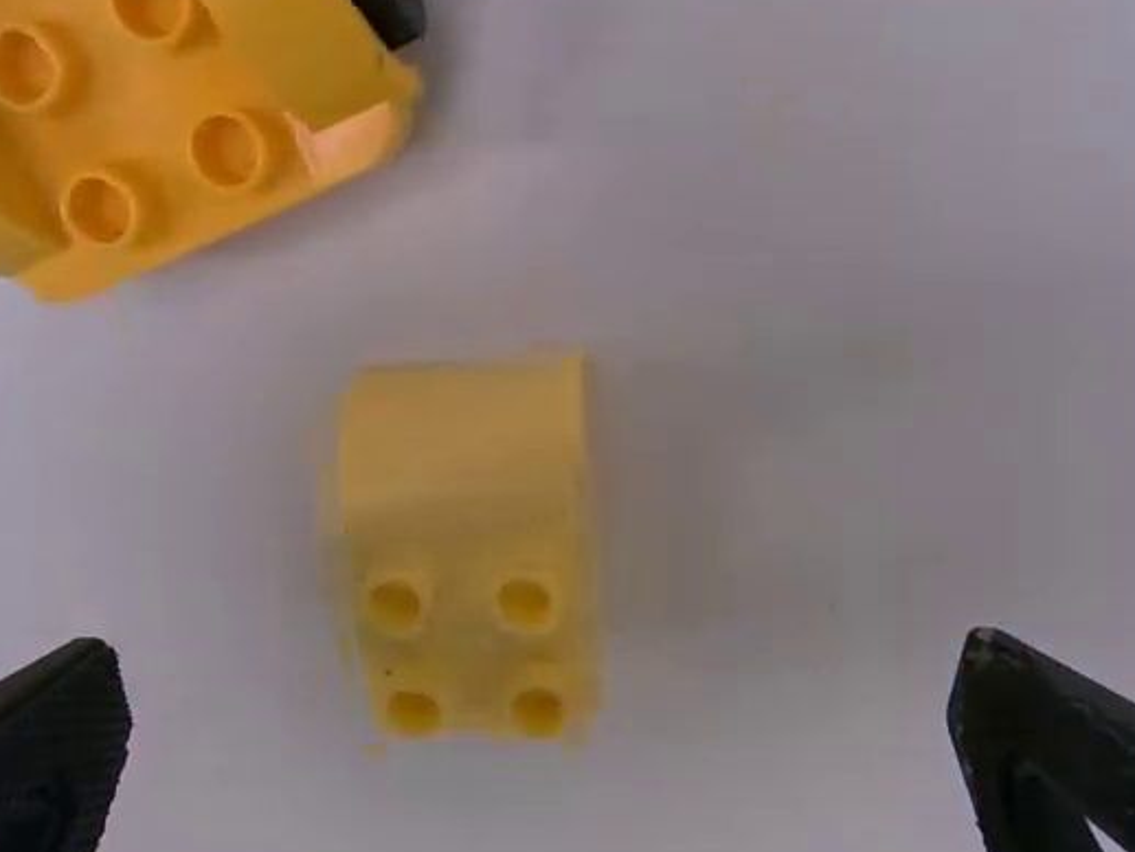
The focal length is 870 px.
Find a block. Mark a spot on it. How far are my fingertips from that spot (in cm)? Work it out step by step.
Where the fingertips would meet: at (535, 683), depth ≈ 9.5 cm
Block: at (462, 545), depth ≈ 10.4 cm
Ahead = object depth - fingertip depth = 10.4 - 9.5 = 0.9 cm
Right of the fingertips ≈ -0.9 cm
Down from the fingertips ≈ -1.3 cm
Total distance = √(ahead² + right² + down²) = √(0.9² + (-0.9)² + (-1.3)²) = 1.8 cm
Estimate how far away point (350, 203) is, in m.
0.11
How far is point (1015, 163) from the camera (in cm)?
10.6
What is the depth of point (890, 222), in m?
0.11
